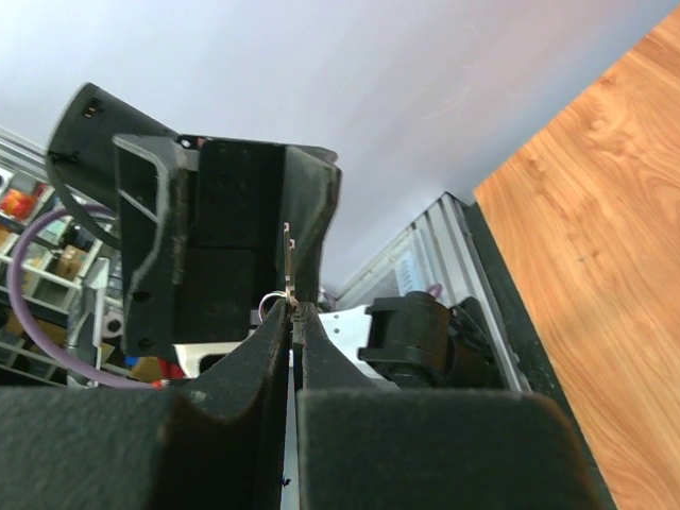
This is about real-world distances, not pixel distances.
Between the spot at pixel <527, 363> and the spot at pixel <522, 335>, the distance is 0.033 m.
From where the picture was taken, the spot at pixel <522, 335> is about 0.510 m away.
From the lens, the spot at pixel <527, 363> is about 0.492 m away.
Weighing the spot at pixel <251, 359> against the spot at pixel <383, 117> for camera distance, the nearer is the spot at pixel <251, 359>.
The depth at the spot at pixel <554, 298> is 0.479 m.
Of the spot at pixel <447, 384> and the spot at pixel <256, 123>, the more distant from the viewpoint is the spot at pixel <256, 123>.
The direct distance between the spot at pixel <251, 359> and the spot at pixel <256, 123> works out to 0.584 m.
